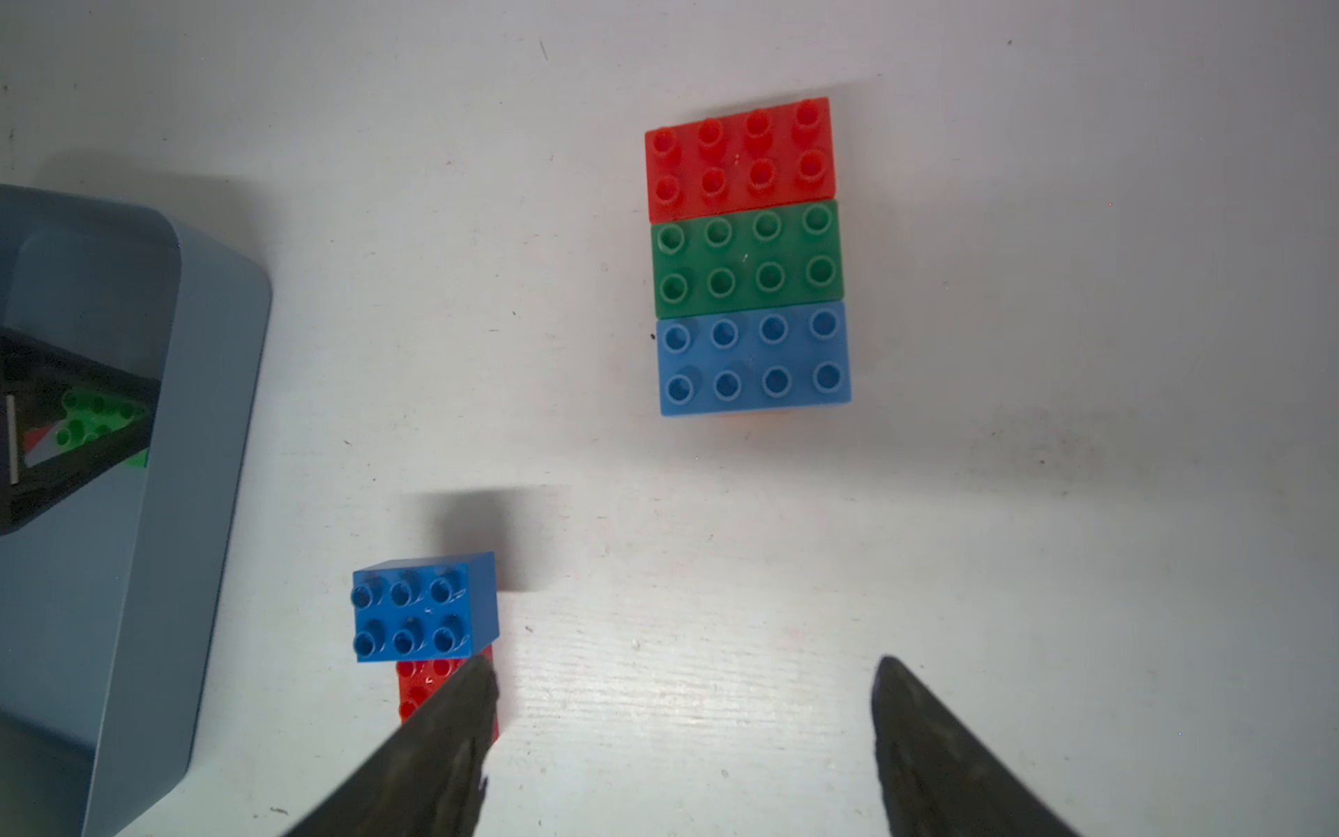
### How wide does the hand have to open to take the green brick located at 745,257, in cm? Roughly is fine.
roughly 3 cm

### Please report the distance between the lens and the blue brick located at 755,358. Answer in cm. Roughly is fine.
roughly 16 cm

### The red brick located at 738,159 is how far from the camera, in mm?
roughly 161 mm

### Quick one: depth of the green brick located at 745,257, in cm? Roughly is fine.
roughly 16 cm

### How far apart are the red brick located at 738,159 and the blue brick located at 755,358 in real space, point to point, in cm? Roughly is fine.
roughly 6 cm

